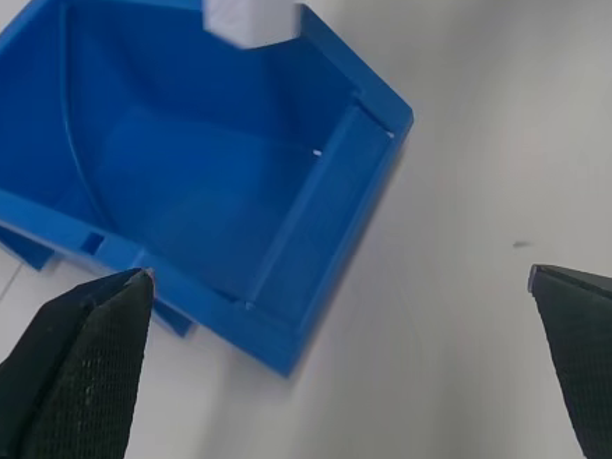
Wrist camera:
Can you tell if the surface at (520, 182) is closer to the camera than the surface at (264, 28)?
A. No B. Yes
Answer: A
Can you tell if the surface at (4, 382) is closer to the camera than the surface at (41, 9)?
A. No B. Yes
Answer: B
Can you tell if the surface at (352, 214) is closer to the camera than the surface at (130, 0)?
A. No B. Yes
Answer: B
